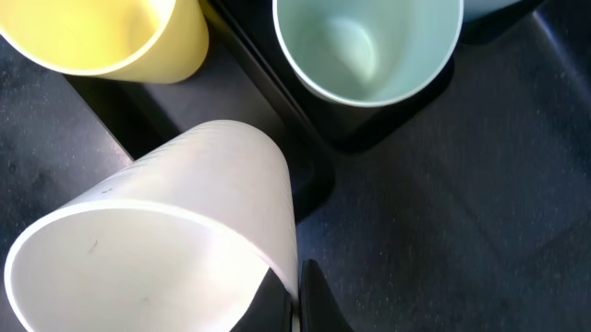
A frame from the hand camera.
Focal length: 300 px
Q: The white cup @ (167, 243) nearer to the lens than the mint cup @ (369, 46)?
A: Yes.
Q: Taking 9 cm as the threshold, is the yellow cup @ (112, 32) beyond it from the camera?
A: Yes.
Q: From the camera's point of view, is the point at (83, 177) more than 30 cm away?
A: No.
